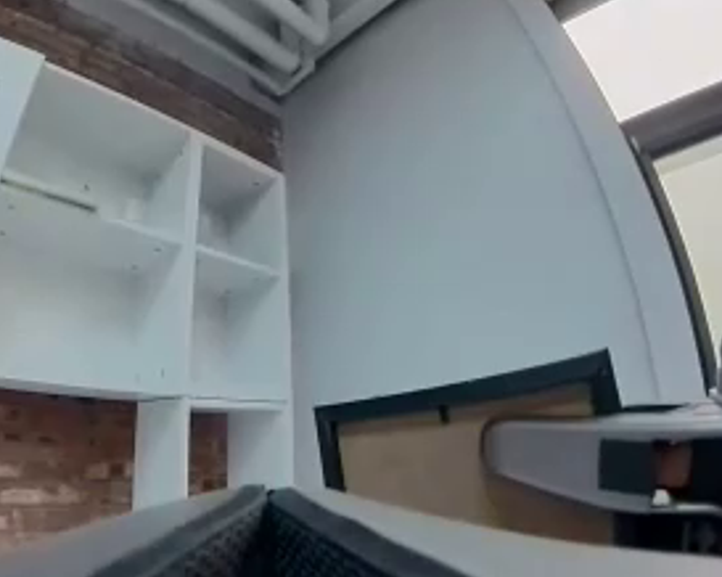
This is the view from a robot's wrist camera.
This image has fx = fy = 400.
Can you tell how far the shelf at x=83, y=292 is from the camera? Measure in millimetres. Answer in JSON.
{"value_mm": 784}
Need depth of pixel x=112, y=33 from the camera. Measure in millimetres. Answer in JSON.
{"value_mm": 1096}
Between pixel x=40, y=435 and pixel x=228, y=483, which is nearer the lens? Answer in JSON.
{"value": "pixel x=40, y=435"}
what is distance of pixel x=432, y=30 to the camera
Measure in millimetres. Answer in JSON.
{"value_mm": 1359}
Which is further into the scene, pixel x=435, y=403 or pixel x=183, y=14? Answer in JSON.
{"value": "pixel x=183, y=14"}
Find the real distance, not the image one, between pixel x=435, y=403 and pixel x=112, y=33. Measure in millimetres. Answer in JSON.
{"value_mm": 1592}
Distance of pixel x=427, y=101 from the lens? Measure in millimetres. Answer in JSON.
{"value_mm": 1303}
